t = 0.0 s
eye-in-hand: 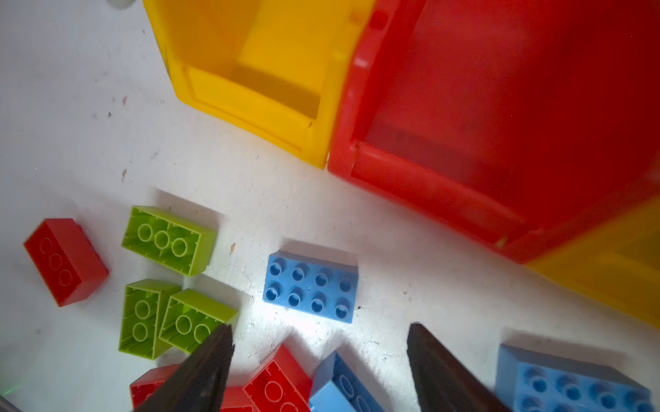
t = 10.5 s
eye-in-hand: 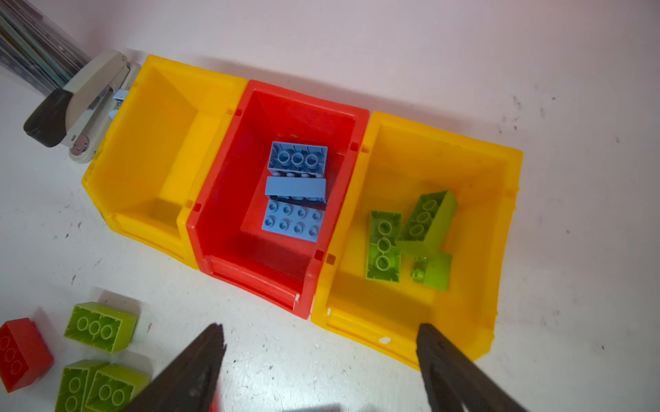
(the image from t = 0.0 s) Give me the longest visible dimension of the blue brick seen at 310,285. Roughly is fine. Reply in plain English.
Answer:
It's 0.06 metres long.
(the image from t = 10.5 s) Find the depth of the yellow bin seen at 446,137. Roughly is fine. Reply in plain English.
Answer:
About 0.19 metres from the camera.
